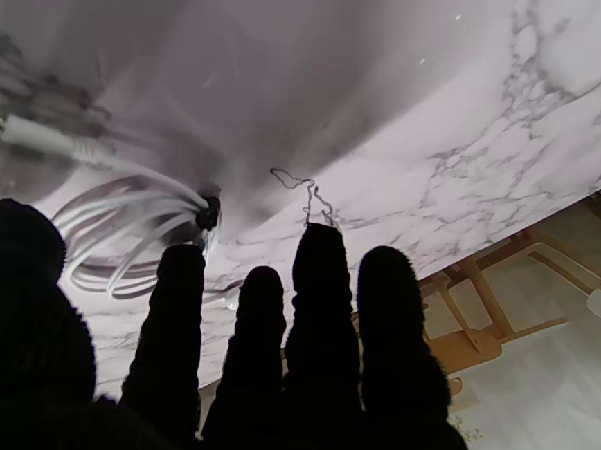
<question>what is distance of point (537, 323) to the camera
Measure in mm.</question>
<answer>613 mm</answer>
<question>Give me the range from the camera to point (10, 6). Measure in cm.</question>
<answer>6.2 cm</answer>
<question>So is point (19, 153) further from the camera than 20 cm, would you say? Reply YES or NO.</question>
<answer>NO</answer>
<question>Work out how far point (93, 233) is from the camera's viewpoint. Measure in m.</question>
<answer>0.116 m</answer>
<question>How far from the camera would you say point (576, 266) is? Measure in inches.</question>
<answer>24.9 in</answer>
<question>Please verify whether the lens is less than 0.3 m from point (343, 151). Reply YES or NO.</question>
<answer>YES</answer>
